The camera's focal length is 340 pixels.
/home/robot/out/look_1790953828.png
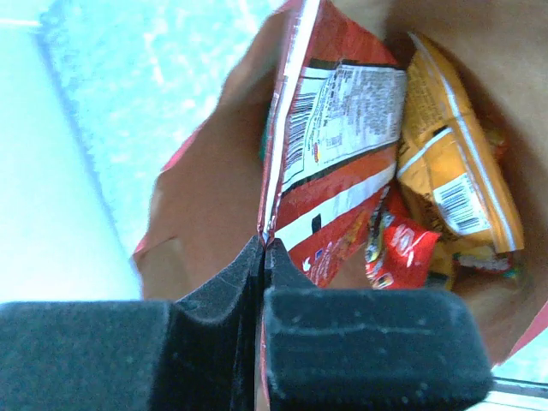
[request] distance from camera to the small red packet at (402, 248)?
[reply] 26.4 cm
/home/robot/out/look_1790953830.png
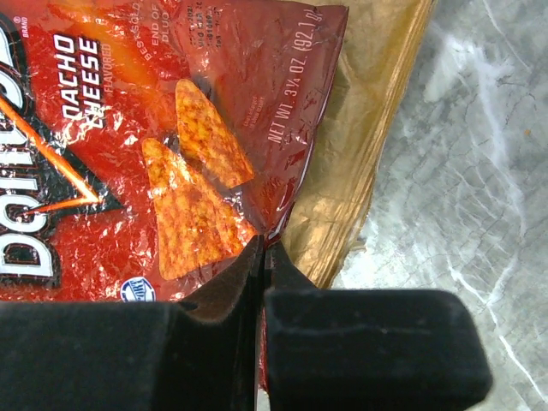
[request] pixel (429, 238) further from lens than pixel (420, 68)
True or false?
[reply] true
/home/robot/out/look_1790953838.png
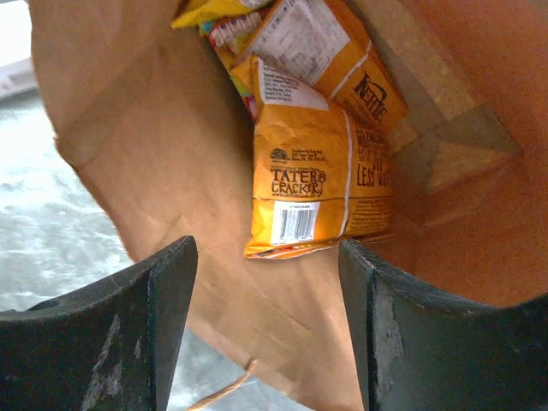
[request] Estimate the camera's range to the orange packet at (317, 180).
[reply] 26.0 cm
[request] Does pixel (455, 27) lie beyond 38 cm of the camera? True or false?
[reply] false
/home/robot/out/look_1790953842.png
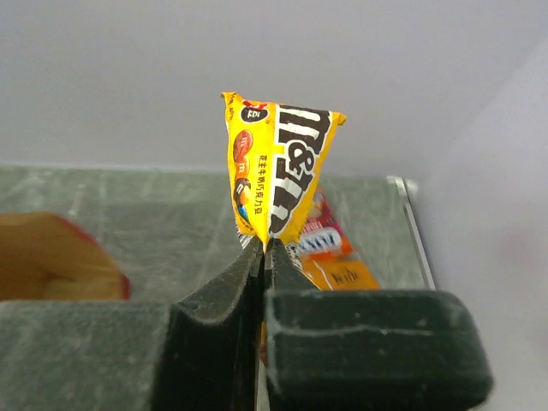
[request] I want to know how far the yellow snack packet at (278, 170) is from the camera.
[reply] 14.1 cm
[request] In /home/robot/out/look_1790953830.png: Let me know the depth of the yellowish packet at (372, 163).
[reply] 14.9 cm
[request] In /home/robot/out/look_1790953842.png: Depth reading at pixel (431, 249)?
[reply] 63.9 cm
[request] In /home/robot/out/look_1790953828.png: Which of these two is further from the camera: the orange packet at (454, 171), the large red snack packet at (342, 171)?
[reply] the orange packet
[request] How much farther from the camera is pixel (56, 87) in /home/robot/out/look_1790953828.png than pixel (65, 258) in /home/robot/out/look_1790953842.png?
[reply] 24.4 cm
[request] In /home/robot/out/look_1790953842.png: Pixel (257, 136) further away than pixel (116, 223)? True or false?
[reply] false
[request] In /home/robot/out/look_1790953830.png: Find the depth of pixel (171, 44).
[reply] 13.6 cm
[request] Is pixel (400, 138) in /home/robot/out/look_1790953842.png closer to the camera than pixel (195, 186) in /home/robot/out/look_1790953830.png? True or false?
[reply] false
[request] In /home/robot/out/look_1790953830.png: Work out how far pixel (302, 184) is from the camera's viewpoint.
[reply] 14.5 cm
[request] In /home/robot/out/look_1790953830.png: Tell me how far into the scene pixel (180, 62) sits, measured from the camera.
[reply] 13.8 cm
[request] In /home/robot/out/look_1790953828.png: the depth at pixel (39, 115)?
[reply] 66.0 cm
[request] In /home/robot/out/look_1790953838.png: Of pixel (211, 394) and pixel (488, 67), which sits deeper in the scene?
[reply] pixel (488, 67)
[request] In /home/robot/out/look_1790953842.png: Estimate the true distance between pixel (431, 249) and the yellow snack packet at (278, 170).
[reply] 58.5 cm
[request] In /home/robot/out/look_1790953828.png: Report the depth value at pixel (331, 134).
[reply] 16.6 cm
